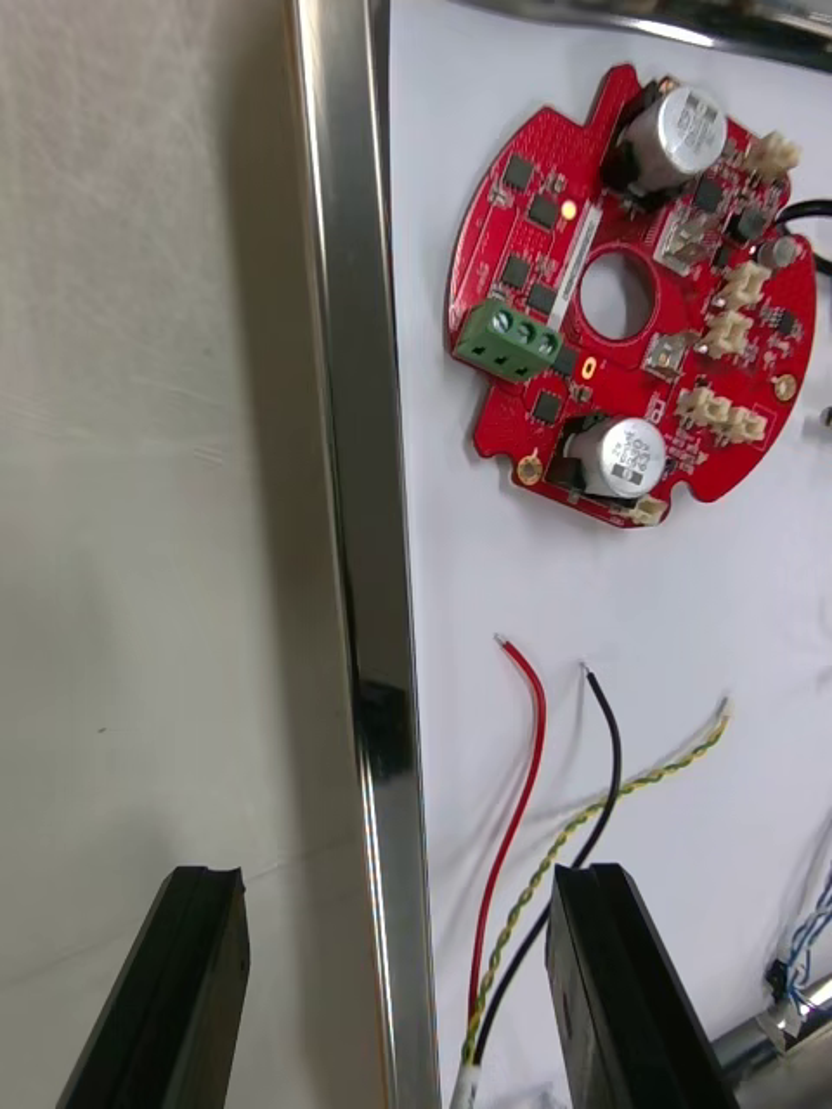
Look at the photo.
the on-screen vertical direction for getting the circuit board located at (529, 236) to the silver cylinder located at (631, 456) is down
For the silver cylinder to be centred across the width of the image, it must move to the left.
